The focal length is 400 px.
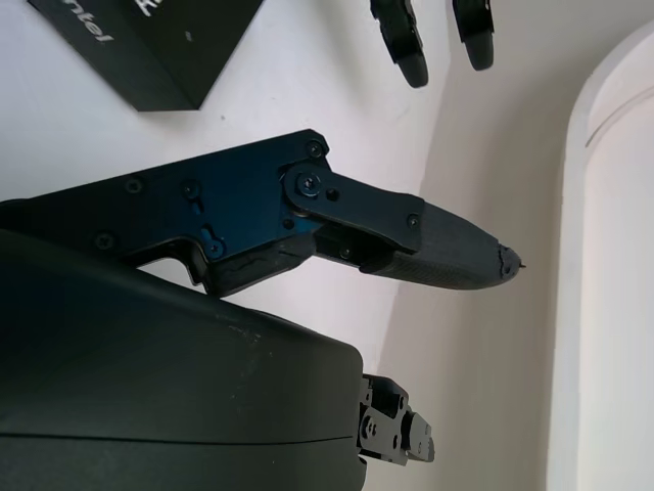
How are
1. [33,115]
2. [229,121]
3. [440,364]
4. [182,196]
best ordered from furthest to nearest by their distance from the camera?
[440,364] > [229,121] > [33,115] > [182,196]

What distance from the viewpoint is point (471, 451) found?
516 millimetres

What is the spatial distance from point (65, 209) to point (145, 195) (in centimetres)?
1.3

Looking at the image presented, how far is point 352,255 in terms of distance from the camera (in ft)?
0.35

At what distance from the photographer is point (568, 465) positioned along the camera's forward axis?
1.383 feet

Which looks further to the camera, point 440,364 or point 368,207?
point 440,364

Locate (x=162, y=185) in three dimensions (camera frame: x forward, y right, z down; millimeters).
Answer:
(75, -32, -11)

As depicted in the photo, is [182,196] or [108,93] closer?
[182,196]

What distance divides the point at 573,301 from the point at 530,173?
266 mm

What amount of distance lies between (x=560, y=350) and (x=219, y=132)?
1.506 ft

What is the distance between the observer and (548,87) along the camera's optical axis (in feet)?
2.48

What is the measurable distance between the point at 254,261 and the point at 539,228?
645 millimetres

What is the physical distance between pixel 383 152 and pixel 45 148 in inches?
15.93

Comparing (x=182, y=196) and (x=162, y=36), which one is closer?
(x=182, y=196)

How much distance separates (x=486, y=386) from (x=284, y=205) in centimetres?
54.7

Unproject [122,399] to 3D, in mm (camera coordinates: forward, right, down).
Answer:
(53, -28, 20)

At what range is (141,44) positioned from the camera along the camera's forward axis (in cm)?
15.3

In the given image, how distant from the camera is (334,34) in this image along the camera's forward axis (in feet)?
1.25

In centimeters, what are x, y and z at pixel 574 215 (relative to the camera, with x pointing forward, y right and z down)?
(55.6, 33.3, -4.3)

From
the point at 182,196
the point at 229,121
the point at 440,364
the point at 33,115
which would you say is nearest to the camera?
the point at 182,196

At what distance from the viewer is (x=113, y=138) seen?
186mm

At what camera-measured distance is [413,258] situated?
0.329 feet

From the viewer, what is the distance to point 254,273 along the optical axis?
0.09 meters
